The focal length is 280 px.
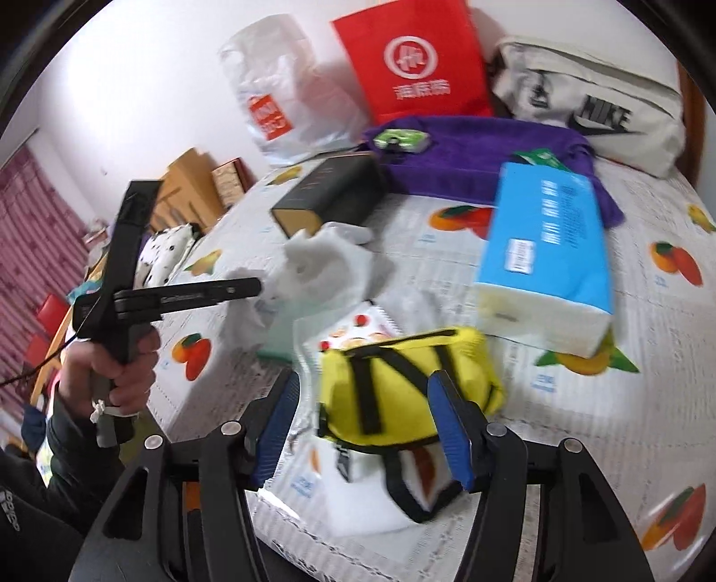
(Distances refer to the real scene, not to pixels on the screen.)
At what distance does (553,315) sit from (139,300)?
0.263 m

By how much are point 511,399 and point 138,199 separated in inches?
11.59

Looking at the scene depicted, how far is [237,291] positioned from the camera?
0.231 m

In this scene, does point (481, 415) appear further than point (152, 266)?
No

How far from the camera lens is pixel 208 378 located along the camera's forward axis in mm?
243

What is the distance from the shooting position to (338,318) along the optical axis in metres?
0.214

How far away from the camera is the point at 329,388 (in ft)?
0.455

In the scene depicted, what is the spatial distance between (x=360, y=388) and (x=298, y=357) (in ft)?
0.275

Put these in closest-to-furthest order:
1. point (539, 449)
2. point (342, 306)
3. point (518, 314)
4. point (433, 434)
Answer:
1. point (539, 449)
2. point (433, 434)
3. point (518, 314)
4. point (342, 306)

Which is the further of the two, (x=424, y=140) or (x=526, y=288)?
(x=424, y=140)

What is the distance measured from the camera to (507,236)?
156 mm

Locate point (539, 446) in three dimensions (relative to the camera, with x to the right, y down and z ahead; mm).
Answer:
(56, 45, 66)

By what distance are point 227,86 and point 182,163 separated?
33.6 cm

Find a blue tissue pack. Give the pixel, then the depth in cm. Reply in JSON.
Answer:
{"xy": [545, 250], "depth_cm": 13.7}

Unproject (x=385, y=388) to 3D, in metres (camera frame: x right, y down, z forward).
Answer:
(0.011, 0.045, 0.143)

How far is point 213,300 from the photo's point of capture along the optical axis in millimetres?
189

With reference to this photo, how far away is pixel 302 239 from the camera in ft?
0.839

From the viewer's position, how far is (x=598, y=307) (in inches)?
4.31
